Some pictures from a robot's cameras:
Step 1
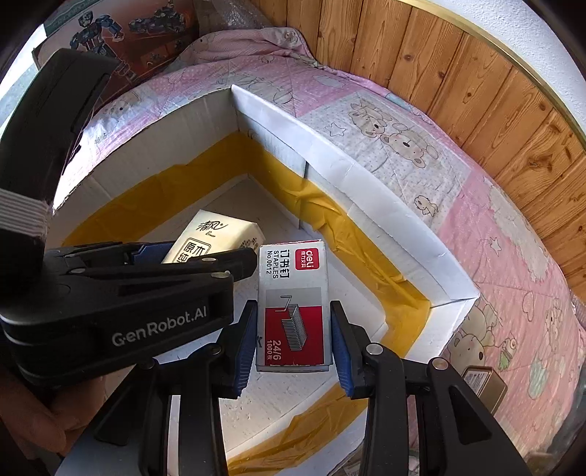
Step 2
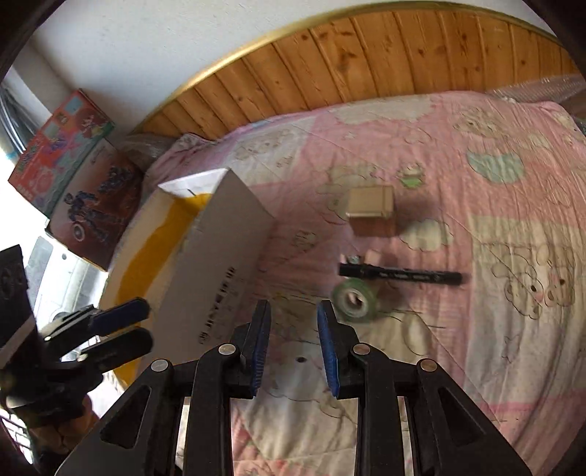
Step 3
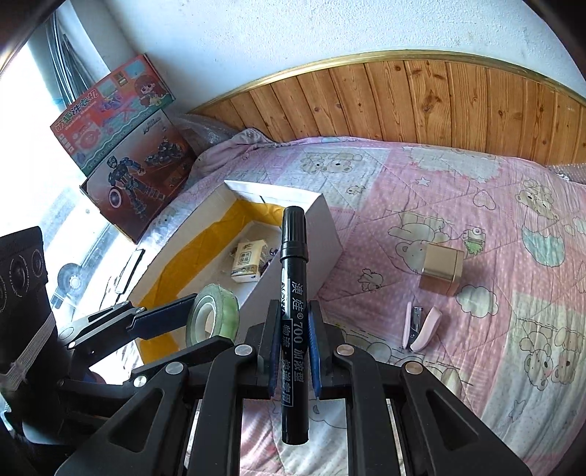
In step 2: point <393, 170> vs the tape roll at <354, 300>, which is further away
Point <393, 170>

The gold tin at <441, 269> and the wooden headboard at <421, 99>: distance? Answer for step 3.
390 millimeters

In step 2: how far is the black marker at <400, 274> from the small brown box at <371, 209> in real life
77 millimeters

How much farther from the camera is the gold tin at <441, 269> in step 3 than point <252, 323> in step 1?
121 millimeters

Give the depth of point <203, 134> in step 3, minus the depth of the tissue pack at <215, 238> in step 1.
574 millimeters

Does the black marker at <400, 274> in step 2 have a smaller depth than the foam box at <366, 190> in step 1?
No

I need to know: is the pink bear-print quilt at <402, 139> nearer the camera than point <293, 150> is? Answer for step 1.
No

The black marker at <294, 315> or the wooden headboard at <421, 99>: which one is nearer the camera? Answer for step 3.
The black marker

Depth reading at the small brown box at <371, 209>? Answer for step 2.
231 millimeters

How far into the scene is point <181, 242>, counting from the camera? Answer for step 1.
144 millimeters

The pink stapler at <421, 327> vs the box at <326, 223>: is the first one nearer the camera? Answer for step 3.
Yes

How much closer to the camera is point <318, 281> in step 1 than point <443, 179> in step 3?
233 millimeters

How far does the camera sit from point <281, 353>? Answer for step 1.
102 millimeters

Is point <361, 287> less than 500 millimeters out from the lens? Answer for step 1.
Yes

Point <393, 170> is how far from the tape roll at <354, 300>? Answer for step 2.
205 millimeters

